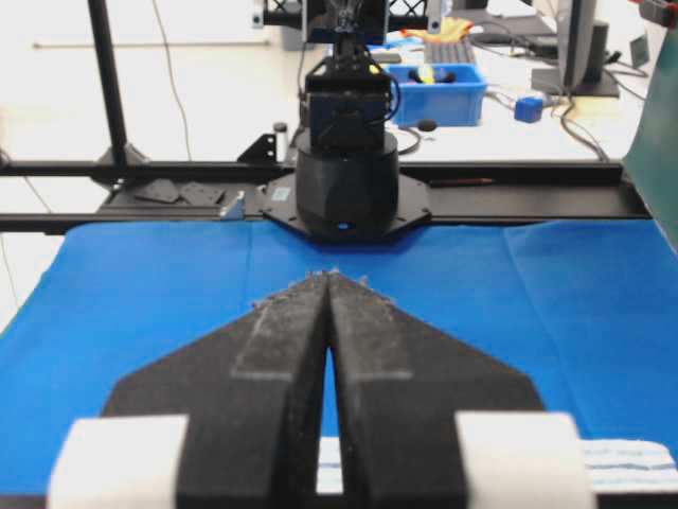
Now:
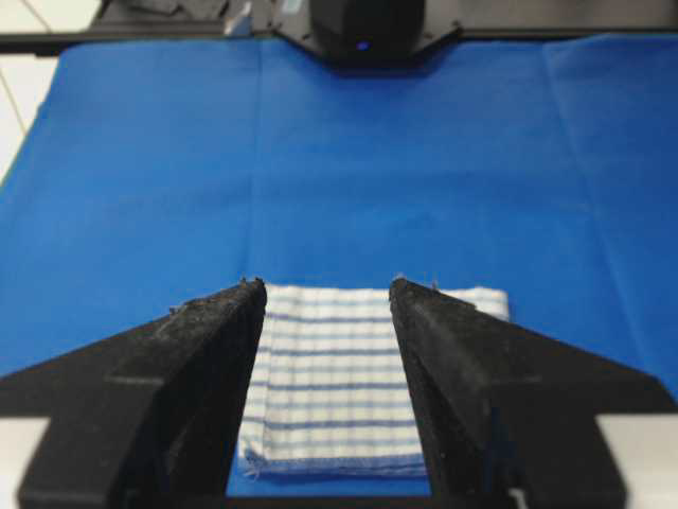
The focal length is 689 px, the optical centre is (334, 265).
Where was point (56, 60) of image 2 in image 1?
[63, 237]
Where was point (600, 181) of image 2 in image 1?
[562, 339]
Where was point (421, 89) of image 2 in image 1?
[395, 263]
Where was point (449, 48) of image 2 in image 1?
[420, 230]
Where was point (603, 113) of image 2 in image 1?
[561, 284]
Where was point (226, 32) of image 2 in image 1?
[221, 215]
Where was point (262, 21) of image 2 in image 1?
[253, 209]
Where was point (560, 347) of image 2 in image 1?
on the gripper
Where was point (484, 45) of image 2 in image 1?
[452, 228]
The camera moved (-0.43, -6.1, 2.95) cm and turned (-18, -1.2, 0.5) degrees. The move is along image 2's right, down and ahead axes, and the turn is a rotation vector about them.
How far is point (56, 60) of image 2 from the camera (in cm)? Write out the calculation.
In image 1: (63, 237)
Lens distortion: small
With the camera's turn undone = (63, 237) rotated by (18, 1.2, -0.5) degrees = (62, 14)
Parallax in y = 14 − 60 = -46 px
Pixels from centre = 14 − 265 = -251 px
Depth = (focal length × move down − pixels from centre × move ahead) / parallax = (689 × (-6.1) − (-251) × 2.95) / (-46) = (-4202.9 − (-740.45)) / (-46) = -3462.45 / (-46) = 75.3 cm
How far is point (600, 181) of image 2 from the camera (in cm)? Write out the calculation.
In image 1: (562, 339)
Lens distortion: small
With the camera's turn undone = (562, 339) rotated by (18, 1.2, -0.5) degrees = (582, 118)
Parallax in y = 118 − 181 = -63 px
Pixels from centre = 118 − 265 = -147 px
Depth = (focal length × move down − pixels from centre × move ahead) / parallax = (689 × (-6.1) − (-147) × 2.95) / (-63) = (-4202.9 − (-433.65)) / (-63) = -3769.25 / (-63) = 59.8 cm
